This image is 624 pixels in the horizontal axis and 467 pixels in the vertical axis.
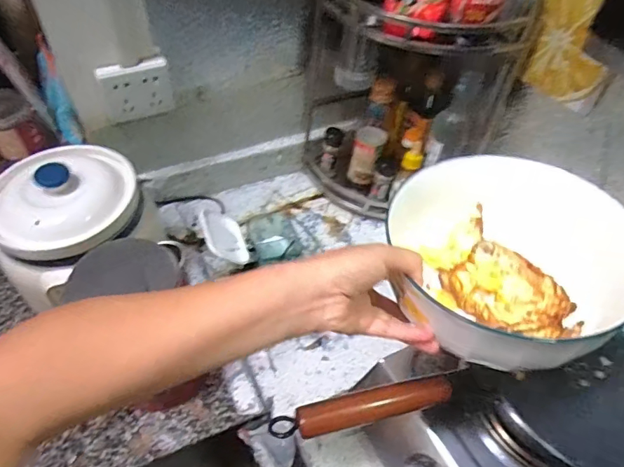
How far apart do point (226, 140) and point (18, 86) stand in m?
0.36

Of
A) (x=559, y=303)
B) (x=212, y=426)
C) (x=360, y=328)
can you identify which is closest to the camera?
(x=360, y=328)

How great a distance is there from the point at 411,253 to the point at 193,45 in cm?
57.2

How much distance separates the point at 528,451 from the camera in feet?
1.80

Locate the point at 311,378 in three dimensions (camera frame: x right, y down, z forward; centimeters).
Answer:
(-0.1, 22.9, 69.6)

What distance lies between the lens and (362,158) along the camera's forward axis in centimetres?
89.1

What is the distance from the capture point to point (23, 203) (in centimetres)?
58.7

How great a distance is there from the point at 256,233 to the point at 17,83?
1.530 ft

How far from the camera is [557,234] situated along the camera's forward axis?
0.41 metres

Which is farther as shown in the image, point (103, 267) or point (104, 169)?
point (104, 169)

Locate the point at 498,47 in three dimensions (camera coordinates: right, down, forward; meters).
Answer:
(0.281, -0.280, 0.718)

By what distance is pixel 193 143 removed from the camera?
2.846 ft

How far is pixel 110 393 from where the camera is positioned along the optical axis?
0.823 feet

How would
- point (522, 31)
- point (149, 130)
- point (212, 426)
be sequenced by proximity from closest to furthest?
1. point (212, 426)
2. point (522, 31)
3. point (149, 130)

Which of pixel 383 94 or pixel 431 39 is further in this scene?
pixel 383 94

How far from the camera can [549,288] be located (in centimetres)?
41.0

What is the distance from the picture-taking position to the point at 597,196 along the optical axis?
1.258 feet

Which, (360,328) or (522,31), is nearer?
(360,328)

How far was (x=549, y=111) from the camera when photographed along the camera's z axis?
743mm

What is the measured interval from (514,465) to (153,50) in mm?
762

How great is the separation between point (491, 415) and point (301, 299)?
1.300 ft

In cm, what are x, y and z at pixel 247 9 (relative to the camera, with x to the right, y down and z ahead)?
(-10.4, -35.5, 73.7)

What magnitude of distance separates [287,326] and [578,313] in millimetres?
261
